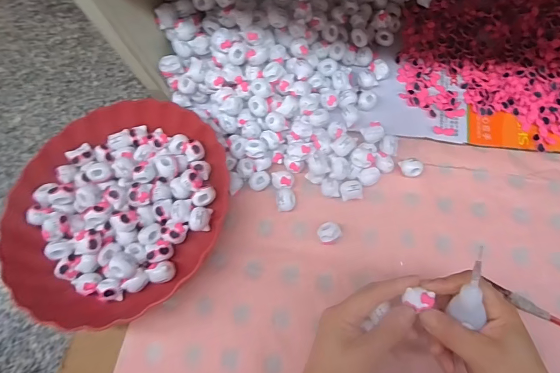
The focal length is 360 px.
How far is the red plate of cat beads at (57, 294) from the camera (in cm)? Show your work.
Edges: (2, 213), (227, 213)
Physical size ≈ 25.4 cm
Size in the image = 227 - 2 = 225 px
Depth = focal length × physical size / size in the image = 360 × 25.4 / 225 = 40.6 cm
